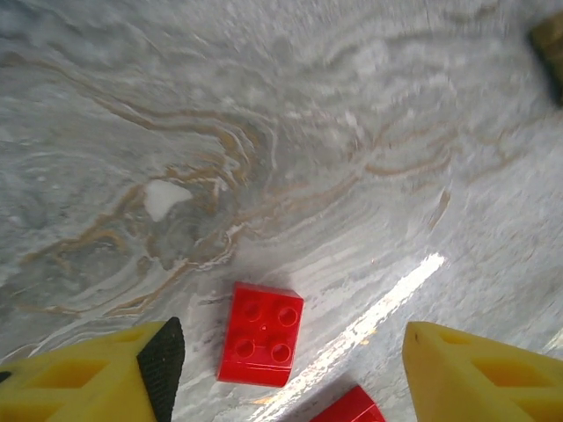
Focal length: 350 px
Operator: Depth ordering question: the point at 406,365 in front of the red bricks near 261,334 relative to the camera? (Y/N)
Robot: Y
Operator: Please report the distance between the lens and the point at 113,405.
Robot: approx. 6.1cm
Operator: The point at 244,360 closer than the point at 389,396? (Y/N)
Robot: Y
